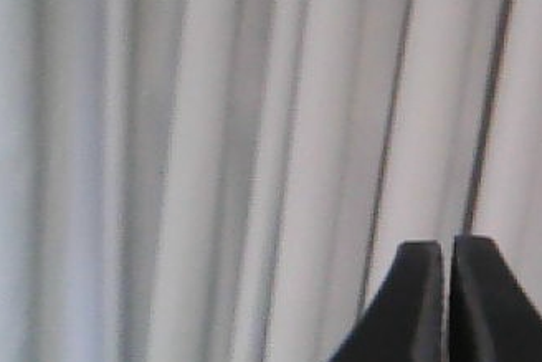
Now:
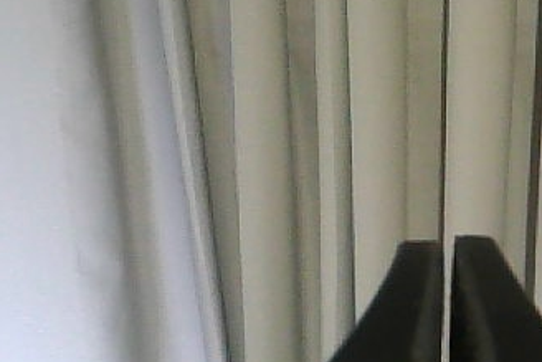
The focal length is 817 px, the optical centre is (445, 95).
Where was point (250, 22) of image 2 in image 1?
[195, 104]
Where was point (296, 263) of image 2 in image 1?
[206, 349]
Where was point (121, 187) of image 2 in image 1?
[36, 256]
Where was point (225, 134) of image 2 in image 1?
[152, 211]
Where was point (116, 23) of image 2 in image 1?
[57, 90]
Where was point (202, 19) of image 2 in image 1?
[146, 94]
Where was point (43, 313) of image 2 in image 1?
out of view
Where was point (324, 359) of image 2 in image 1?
out of view
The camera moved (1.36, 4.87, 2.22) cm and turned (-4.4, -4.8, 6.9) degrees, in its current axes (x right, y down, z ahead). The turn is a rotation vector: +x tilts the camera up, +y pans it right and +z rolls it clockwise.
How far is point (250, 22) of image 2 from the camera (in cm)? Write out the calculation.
Same point in image 1: (195, 104)
Lens distortion: small
With the camera's turn undone = (195, 104) rotated by (4.4, 4.8, -6.9) degrees = (267, 67)
Shift in y = 67 - 22 = 45 px
Pixels from centre = 67 - 95 = -28 px
Depth = (focal length × move down - pixels from centre × move ahead) / shift = (817 × 4.87 - (-28) × 2.22) / 45 = (3978.79 - (-62.16)) / 45 = 4040.95 / 45 = 89.8 cm
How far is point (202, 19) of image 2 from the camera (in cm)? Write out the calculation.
Same point in image 1: (146, 94)
Lens distortion: small
With the camera's turn undone = (146, 94) rotated by (4.4, 4.8, -6.9) degrees = (219, 63)
Shift in y = 63 - 19 = 44 px
Pixels from centre = 63 - 95 = -32 px
Depth = (focal length × move down - pixels from centre × move ahead) / shift = (817 × 4.87 - (-32) × 2.22) / 44 = (3978.79 - (-71.04)) / 44 = 4049.83 / 44 = 92.0 cm
